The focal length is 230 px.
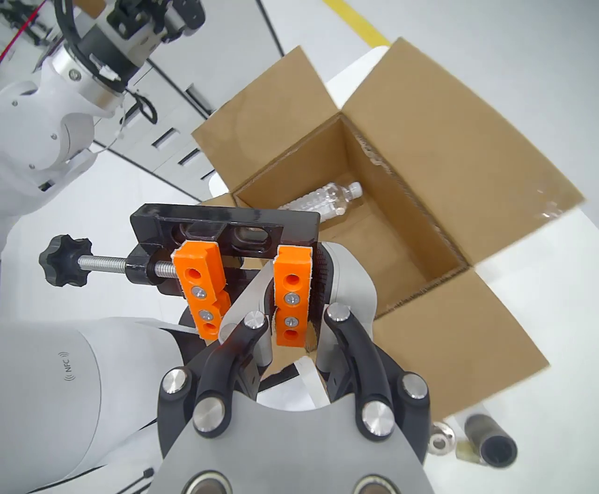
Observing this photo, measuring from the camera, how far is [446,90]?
26.6 centimetres

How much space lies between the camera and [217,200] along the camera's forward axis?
1.273 ft

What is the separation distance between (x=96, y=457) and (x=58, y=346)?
164mm

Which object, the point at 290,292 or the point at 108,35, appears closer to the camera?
the point at 290,292

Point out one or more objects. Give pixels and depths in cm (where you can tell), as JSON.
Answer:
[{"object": "small metal ring", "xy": [440, 437]}, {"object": "dark short tube", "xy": [490, 447], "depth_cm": 29.4}, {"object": "bottle", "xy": [323, 200], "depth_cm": 45.8}, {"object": "clamp", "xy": [223, 228]}, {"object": "box", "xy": [444, 141], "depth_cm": 26.8}]

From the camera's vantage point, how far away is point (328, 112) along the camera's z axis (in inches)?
14.45

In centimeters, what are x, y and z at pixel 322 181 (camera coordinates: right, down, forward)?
(5.7, -14.8, 50.6)

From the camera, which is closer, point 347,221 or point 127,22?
point 127,22

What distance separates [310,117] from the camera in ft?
1.217

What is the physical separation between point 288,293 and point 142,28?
0.979ft

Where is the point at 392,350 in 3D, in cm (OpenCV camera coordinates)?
(11.1, 11.8, 26.4)

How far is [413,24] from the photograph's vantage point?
1294 mm

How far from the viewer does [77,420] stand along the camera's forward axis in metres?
0.252

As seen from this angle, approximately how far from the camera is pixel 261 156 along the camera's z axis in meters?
0.394

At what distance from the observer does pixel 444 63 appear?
118.3 centimetres

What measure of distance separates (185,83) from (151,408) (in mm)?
882

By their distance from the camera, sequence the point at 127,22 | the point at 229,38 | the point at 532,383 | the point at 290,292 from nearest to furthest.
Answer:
the point at 290,292 → the point at 127,22 → the point at 532,383 → the point at 229,38

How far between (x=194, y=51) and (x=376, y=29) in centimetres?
138.9
